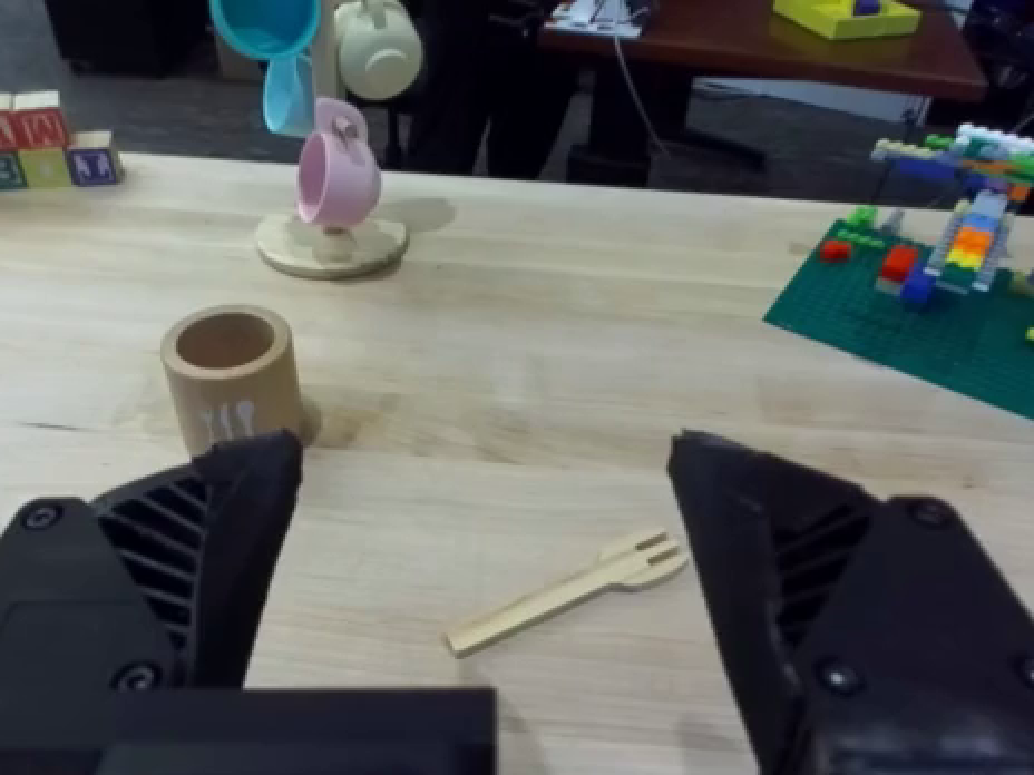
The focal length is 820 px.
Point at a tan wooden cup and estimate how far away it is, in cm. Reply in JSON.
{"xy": [228, 348], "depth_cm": 39.6}
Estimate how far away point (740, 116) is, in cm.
281.1
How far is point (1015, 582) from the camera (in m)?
0.354
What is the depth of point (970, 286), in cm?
42.4
